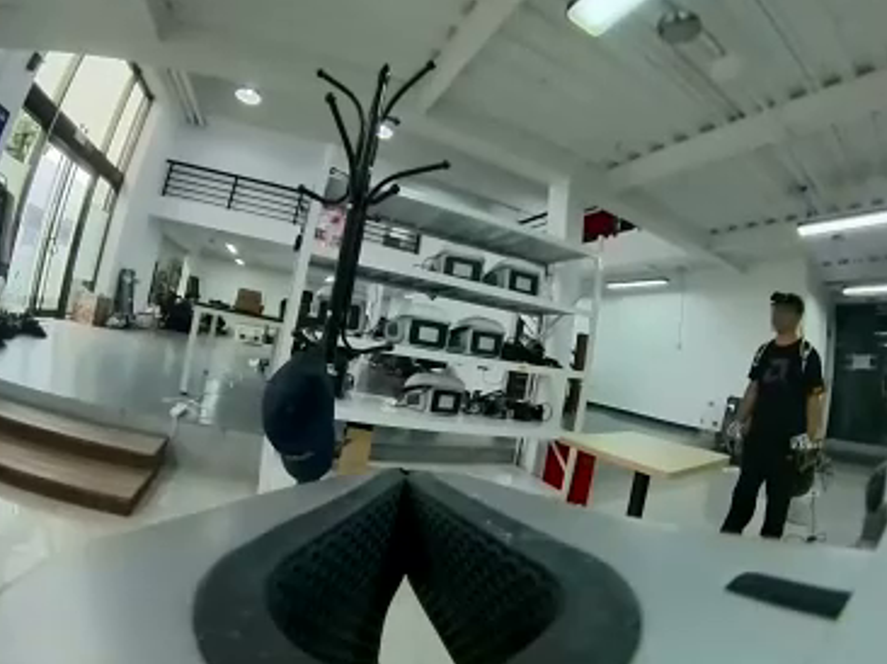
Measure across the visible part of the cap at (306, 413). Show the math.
True span ≈ 12.7 cm
Edge pixels: (262, 417), (332, 412)
Span in pixels = √((332 - 262)² + (417 - 412)²) = 70 px
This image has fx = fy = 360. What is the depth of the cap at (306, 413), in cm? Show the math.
Depth = focal length × true span / span in pixels = 360 × 12.7 / 70 = 65.3 cm
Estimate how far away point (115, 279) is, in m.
5.097
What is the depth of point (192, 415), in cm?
215.6
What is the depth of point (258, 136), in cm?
622.7
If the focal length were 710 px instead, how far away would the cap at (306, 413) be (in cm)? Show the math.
Depth = focal length × true span / span in pixels = 710 × 12.7 / 70 = 128.8 cm
